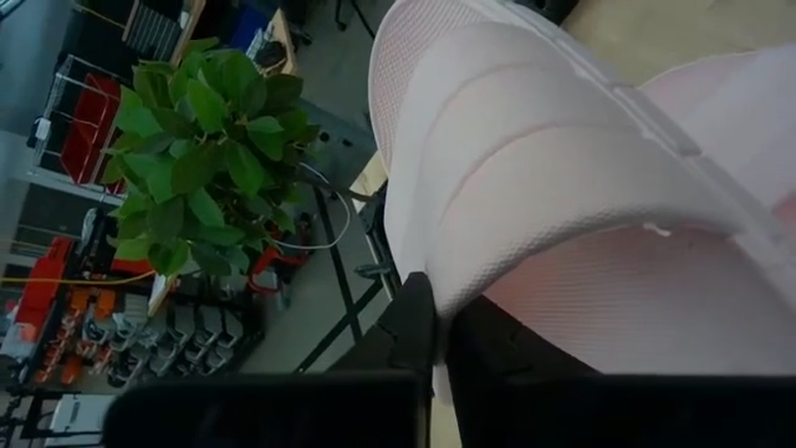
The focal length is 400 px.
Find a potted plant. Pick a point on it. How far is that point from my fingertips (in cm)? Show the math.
Where the fingertips would meet: at (438, 298), depth ≈ 11.0 cm
Potted plant: at (208, 151), depth ≈ 29.5 cm
Ahead = object depth − fingertip depth = 29.5 − 11.0 = 18.5 cm
Right of the fingertips ≈ -15.2 cm
Down from the fingertips ≈ -7.5 cm
Distance = √(ahead² + right² + down²) = √(18.5² + (-15.2)² + (-7.5)²) = 25.1 cm
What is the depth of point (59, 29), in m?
3.58
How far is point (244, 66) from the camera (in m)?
0.31
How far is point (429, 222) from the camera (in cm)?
10.6
